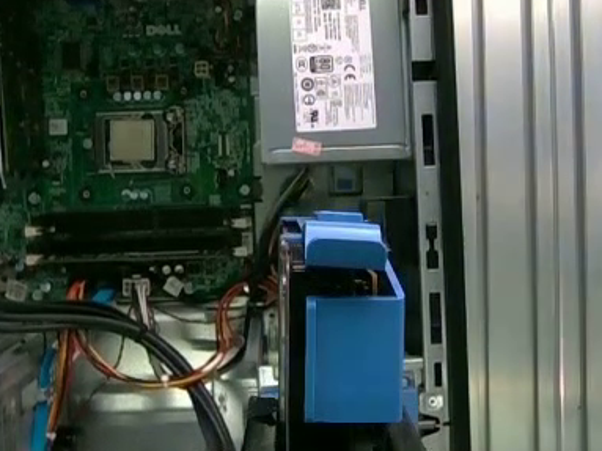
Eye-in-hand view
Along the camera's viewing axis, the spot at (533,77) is 0.489m out.
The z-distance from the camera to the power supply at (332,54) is 0.323m.
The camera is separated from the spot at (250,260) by 0.466m.
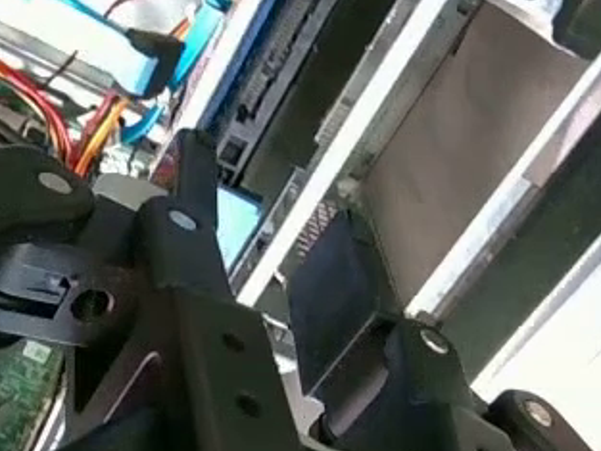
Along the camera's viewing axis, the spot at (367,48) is 0.196m out.
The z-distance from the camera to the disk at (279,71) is 0.196m.
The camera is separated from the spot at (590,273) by 0.413m.
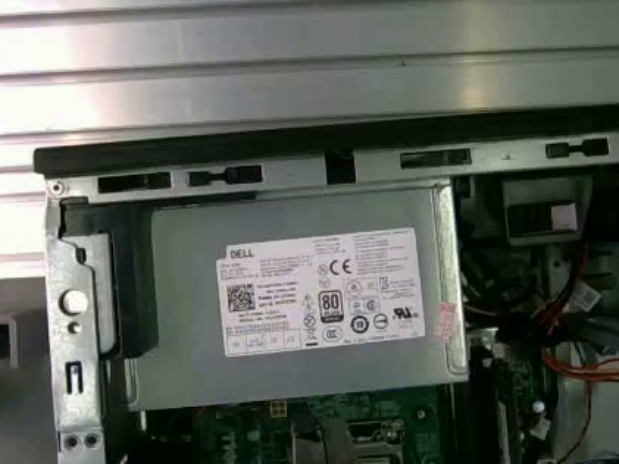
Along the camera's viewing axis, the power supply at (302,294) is 0.223m out.
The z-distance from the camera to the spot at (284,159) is 0.213m.
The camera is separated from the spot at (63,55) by 0.373m.
